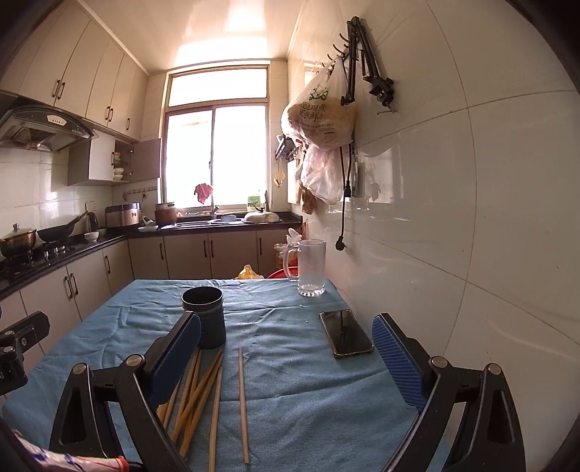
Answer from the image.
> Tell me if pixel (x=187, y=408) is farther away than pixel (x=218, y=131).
no
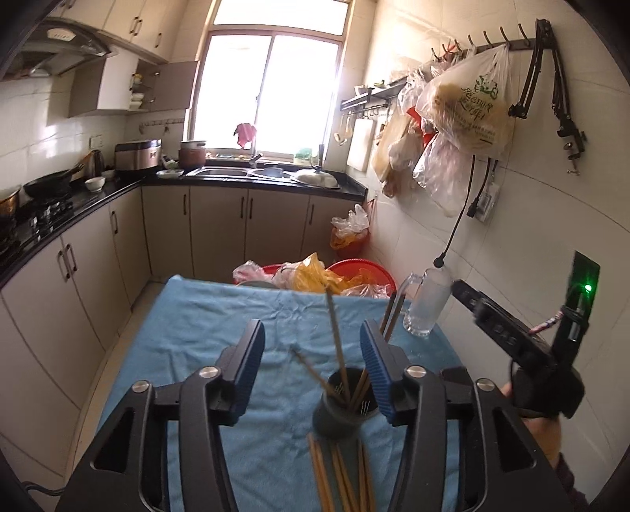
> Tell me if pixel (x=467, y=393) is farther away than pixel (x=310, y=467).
no
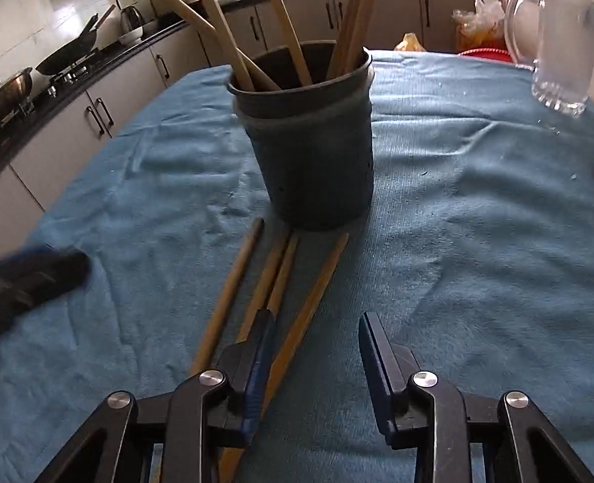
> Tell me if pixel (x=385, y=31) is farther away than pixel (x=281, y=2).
yes
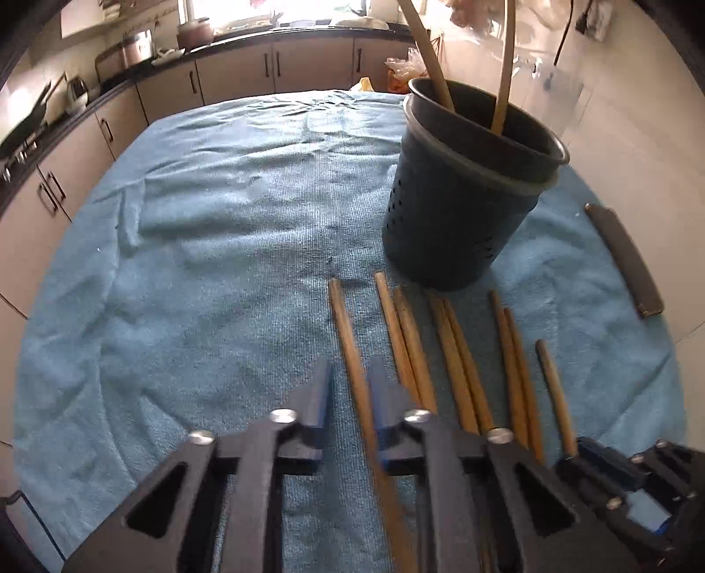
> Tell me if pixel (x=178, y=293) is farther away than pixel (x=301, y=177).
no
